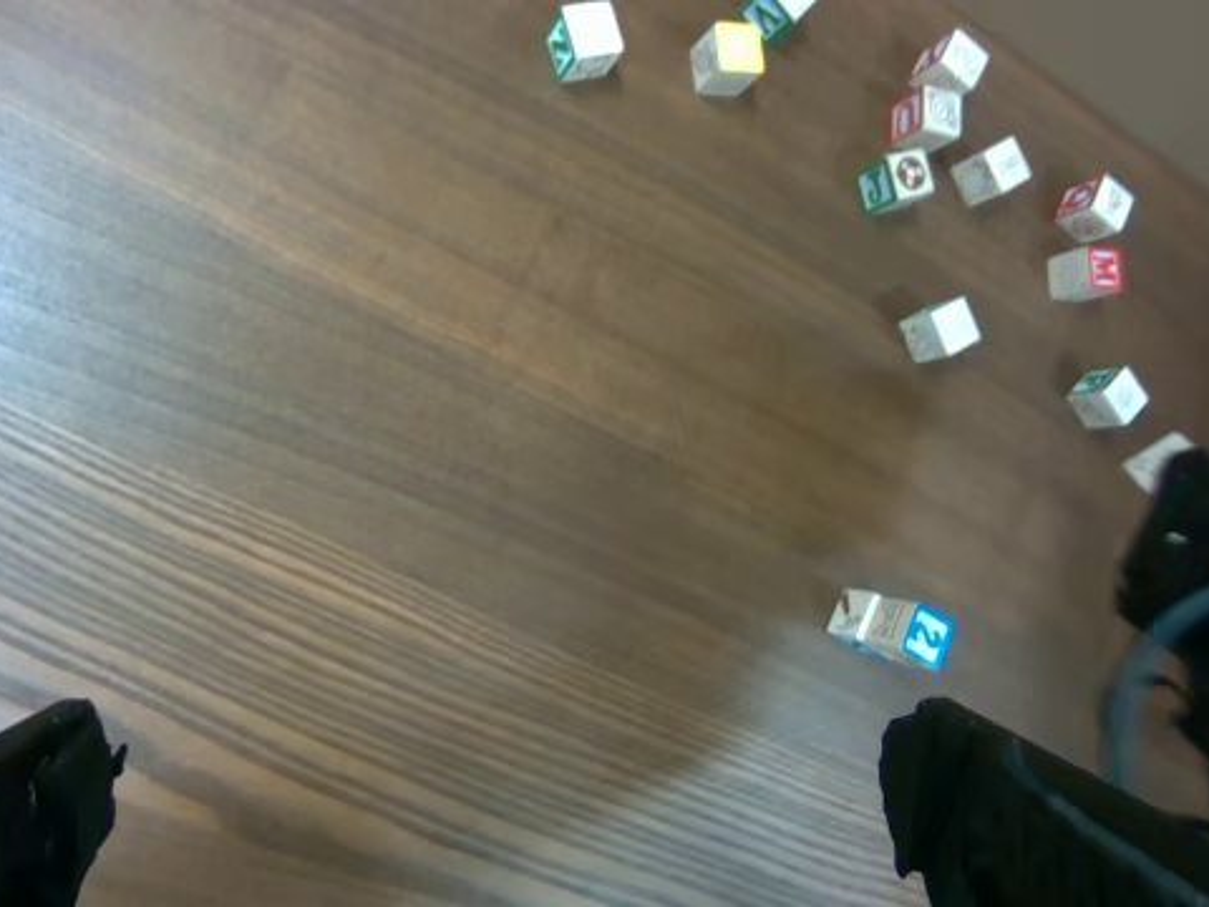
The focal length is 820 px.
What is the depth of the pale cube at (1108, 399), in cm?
55.5
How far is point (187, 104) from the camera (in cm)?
41.8
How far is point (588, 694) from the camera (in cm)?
45.4
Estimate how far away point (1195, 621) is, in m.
0.367
